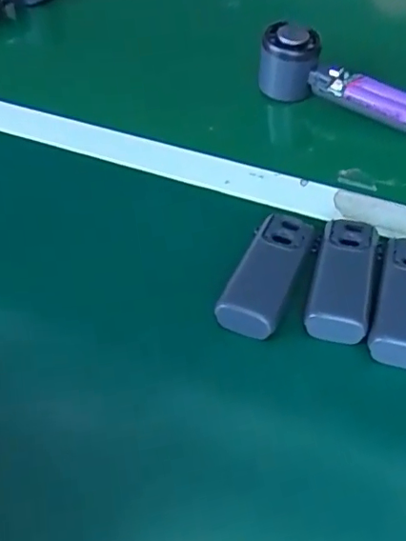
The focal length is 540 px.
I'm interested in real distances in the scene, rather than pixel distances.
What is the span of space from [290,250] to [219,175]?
4.46 inches

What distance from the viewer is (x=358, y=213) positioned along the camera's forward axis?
427 millimetres

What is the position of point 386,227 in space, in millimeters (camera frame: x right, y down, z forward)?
(143, -34, 411)

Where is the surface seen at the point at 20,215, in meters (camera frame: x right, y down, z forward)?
(-0.190, -0.057, 0.599)

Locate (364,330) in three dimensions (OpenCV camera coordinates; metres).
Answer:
(0.104, 0.039, 0.336)

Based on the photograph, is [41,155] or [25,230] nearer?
[41,155]

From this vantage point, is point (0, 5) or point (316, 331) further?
point (0, 5)

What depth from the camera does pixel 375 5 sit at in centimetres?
71.5

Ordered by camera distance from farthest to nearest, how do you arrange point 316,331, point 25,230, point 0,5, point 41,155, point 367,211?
point 0,5, point 25,230, point 41,155, point 367,211, point 316,331

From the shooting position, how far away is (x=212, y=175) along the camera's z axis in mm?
459

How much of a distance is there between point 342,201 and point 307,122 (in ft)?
0.460

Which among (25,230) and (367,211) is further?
(25,230)

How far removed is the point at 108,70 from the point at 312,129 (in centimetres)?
37.4

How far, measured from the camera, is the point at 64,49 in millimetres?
741

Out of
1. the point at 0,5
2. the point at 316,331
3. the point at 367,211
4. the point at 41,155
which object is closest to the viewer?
the point at 316,331

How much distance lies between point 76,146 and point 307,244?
23.2 centimetres

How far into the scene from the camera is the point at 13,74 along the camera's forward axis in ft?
2.637

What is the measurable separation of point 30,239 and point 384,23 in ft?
1.811

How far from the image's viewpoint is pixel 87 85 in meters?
0.827

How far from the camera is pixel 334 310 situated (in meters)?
0.338

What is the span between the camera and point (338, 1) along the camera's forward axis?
721 mm

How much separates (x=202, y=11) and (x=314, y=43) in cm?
26.7

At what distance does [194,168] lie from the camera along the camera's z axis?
47.3 cm
